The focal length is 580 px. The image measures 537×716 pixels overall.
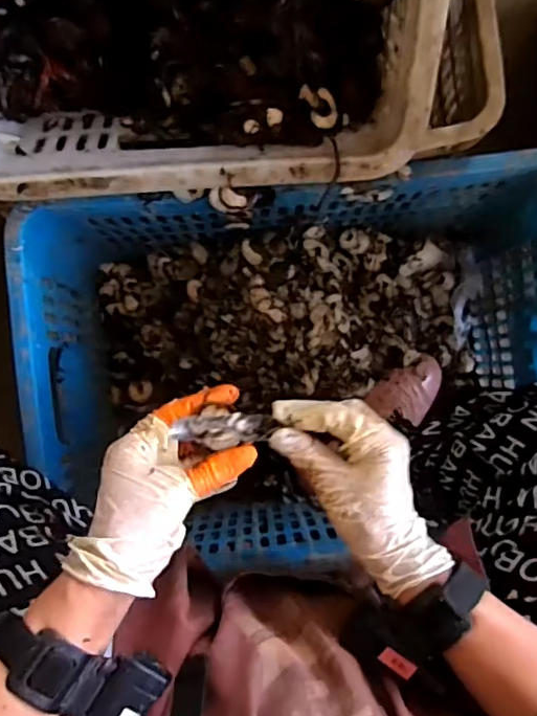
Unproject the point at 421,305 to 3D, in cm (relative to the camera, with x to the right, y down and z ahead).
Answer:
(19.5, -6.6, 73.6)

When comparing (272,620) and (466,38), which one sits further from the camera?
(466,38)

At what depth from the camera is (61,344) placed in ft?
1.841

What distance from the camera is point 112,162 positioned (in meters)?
0.454

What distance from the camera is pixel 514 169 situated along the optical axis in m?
0.517

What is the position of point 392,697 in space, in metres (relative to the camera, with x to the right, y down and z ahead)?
(0.081, 0.220, 0.368)

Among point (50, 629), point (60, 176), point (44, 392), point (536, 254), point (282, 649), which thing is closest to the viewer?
point (50, 629)

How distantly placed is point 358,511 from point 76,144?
13.93 inches

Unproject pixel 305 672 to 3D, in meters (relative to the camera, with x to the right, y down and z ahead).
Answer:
(0.025, 0.207, 0.376)

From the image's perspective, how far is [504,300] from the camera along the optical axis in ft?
2.209

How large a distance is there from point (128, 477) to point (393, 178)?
33.6cm

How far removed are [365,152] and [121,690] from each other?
0.412 m

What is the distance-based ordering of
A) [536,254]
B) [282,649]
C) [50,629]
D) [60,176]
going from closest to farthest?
[50,629] < [282,649] < [60,176] < [536,254]

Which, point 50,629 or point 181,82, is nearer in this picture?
point 50,629

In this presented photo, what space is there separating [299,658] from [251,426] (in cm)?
15.9

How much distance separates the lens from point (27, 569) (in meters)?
0.424

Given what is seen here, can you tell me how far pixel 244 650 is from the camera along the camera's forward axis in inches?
14.87

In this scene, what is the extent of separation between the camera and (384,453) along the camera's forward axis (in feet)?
1.231

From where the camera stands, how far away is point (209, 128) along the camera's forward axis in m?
0.497

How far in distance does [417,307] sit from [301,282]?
0.179 meters

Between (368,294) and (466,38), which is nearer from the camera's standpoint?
(466,38)

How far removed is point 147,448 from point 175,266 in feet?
1.109

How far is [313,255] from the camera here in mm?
648
